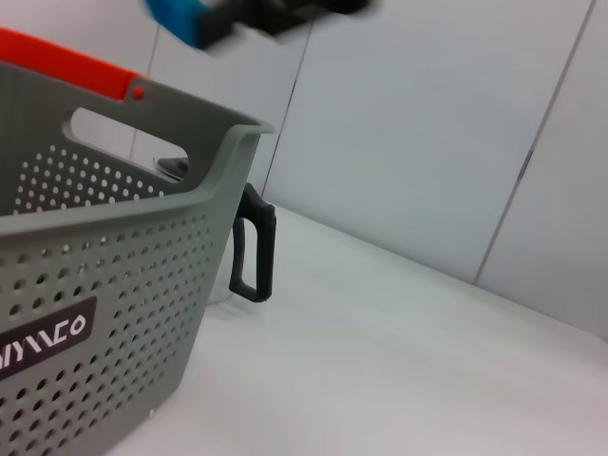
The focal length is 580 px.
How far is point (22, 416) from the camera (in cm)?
24.0
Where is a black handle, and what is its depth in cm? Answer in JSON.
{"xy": [254, 209], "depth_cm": 51.5}
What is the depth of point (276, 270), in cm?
70.7
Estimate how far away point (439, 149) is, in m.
0.905
